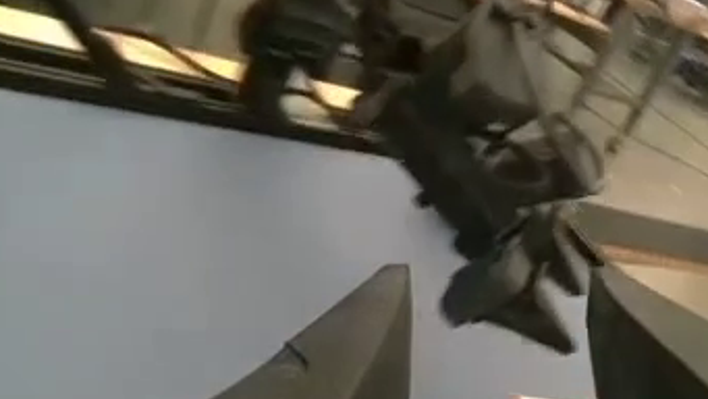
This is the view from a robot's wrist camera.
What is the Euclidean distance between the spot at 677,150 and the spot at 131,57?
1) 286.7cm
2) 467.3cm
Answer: 2
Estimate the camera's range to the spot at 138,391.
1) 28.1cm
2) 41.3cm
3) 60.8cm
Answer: 2
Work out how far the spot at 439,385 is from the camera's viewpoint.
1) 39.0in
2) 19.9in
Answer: 2
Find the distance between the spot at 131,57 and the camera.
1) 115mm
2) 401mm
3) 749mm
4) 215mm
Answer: 3
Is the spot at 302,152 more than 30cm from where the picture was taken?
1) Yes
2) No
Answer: 1
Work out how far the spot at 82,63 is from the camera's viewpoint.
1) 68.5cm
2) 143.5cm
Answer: 1
